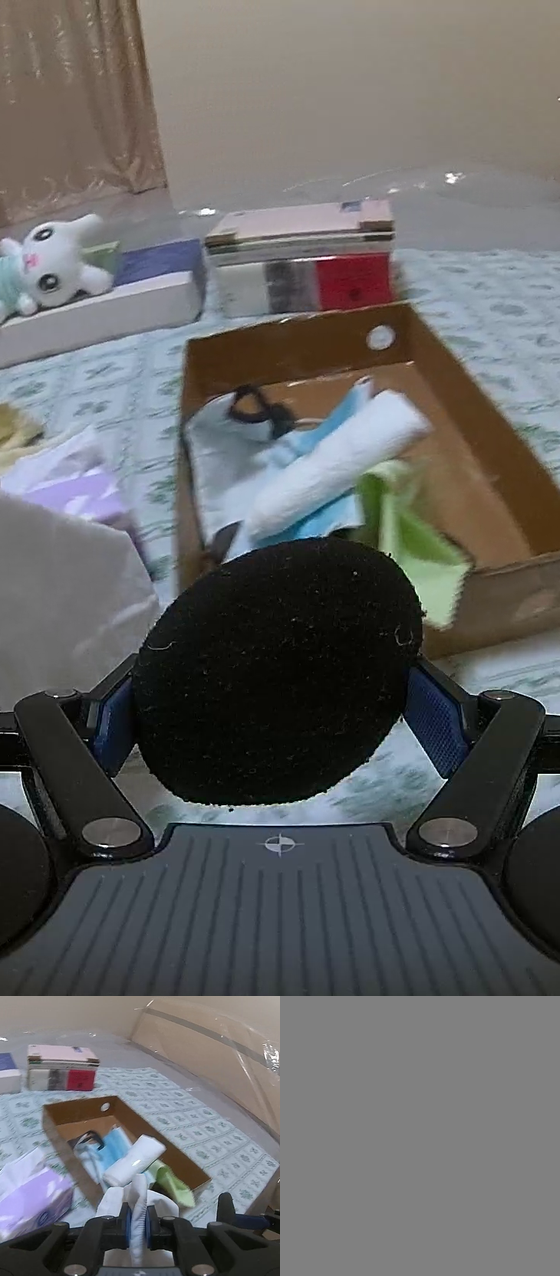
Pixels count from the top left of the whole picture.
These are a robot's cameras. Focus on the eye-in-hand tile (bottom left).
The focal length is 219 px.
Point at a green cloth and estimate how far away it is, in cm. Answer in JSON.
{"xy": [174, 1186], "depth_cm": 35.3}
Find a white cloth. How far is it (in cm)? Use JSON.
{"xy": [138, 1204], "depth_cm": 12.8}
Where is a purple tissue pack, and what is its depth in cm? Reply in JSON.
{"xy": [25, 1197], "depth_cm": 25.4}
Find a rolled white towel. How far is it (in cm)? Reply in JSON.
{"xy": [135, 1160], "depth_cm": 37.9}
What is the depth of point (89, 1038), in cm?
133.4
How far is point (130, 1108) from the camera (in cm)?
54.5
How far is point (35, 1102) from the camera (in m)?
0.545
